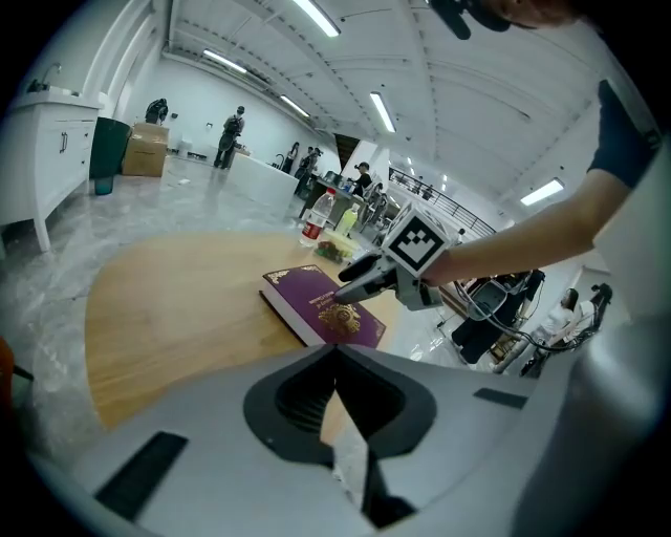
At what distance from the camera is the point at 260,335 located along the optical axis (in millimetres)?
215

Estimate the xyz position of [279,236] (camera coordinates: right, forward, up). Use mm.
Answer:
(-193, 532, 110)

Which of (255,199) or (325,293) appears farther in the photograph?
(255,199)

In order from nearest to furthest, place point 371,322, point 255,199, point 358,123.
point 371,322 < point 255,199 < point 358,123

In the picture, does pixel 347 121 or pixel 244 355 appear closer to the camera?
pixel 244 355

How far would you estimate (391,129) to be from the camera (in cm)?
269.4

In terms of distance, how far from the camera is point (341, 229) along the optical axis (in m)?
0.731

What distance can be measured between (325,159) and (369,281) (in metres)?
6.412

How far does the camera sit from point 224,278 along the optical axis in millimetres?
263

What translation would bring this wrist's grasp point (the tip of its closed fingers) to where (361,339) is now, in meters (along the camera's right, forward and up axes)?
(0.036, 0.131, -0.063)

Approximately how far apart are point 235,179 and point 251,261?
309.5 centimetres

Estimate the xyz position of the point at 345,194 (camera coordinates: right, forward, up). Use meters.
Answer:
(0.160, 2.143, 1.053)

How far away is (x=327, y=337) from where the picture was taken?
0.216 metres

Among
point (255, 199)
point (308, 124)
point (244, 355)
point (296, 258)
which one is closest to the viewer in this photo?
point (244, 355)

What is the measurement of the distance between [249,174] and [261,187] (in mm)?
408

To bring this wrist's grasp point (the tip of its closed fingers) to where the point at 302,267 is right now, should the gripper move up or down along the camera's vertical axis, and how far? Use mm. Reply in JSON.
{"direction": "up", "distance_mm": 53}

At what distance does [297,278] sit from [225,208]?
1.878 metres

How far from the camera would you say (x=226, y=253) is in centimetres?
32.1

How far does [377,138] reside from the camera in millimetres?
3689

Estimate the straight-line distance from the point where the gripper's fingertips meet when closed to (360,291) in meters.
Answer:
0.141

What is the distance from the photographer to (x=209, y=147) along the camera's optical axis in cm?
308.6

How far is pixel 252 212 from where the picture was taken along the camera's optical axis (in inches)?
72.47

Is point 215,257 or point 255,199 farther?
point 255,199

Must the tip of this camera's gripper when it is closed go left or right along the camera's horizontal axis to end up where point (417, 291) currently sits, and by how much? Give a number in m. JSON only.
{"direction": "right", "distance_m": 0.111}

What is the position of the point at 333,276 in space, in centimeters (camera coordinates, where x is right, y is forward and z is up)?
(-0.1, 49.3, -2.8)

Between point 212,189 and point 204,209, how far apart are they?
0.858 metres

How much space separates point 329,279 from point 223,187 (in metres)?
2.864
